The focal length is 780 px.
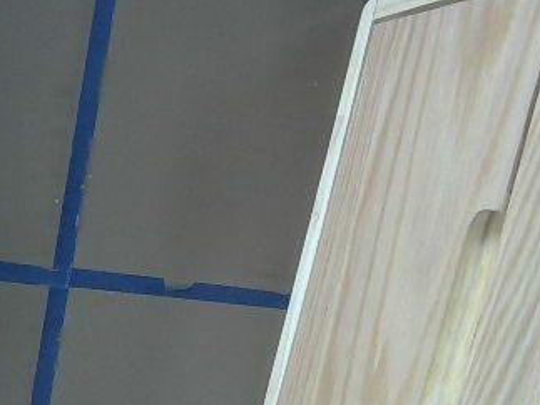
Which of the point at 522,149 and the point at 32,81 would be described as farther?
the point at 32,81

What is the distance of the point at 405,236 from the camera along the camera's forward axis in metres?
0.35

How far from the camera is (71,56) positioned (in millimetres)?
390

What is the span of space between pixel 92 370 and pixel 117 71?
6.12 inches

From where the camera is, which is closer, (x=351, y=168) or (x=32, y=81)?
(x=32, y=81)

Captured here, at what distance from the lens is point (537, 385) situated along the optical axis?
256 mm

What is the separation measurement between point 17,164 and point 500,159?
0.747ft

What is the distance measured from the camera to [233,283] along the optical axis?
0.43m

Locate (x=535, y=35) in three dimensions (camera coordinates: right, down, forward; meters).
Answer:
(0.101, -0.063, 0.302)

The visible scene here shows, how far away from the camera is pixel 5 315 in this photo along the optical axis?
38.9cm

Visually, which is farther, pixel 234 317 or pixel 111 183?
pixel 234 317

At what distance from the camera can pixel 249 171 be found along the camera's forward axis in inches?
16.93

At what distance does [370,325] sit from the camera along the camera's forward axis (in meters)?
0.36

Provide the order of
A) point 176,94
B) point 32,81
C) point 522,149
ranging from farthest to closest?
point 176,94
point 32,81
point 522,149

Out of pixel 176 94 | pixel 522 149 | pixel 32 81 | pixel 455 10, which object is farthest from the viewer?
pixel 176 94

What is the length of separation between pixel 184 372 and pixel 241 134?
0.439 ft

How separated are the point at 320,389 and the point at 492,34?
18.6 centimetres

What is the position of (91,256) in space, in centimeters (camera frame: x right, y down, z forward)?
(-9.2, 2.8, 40.2)

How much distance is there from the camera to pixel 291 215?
0.44m

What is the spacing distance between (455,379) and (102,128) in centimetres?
21.4

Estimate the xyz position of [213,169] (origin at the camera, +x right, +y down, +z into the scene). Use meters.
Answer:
(-0.031, -0.017, 0.423)

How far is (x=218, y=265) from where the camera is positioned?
1.405 ft

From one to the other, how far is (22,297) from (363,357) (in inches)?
6.80
